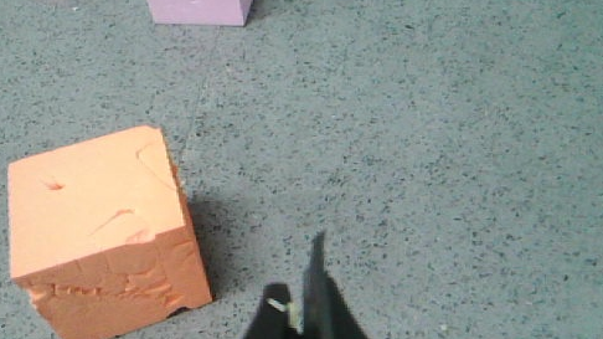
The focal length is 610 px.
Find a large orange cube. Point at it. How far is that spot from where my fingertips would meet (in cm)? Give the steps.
Where the fingertips would meet: pixel (305, 328), depth ≈ 11.7 cm
Large orange cube: pixel (104, 255), depth ≈ 22.4 cm
Forward = object depth − fingertip depth = 22.4 − 11.7 = 10.7 cm
Right of the fingertips ≈ -7.1 cm
Down from the fingertips ≈ 0.3 cm
Straight-line distance = √(forward² + right² + down²) = √(10.7² + (-7.1)² + 0.3²) = 12.8 cm
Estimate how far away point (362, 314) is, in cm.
26.1
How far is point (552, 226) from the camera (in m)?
0.283
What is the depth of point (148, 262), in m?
0.235
